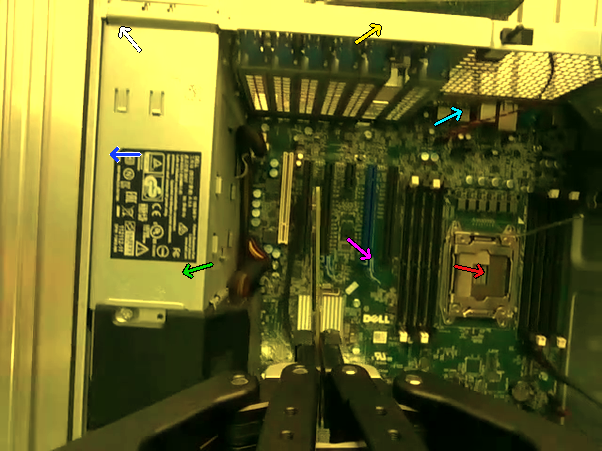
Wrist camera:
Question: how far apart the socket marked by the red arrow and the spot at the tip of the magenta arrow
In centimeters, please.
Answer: Approximately 11.8 centimeters

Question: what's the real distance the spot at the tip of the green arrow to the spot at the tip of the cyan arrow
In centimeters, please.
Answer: Approximately 29.2 centimeters

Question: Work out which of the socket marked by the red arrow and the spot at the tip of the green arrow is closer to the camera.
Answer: The spot at the tip of the green arrow

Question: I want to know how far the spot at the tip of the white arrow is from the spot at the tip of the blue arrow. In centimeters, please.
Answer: Approximately 7.3 centimeters

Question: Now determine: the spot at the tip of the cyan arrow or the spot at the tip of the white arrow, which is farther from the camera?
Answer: The spot at the tip of the cyan arrow

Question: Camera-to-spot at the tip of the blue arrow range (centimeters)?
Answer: Approximately 21.5 centimeters

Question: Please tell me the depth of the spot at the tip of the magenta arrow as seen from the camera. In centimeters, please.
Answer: Approximately 35.6 centimeters

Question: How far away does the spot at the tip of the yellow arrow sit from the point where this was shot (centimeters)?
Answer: Approximately 21.0 centimeters

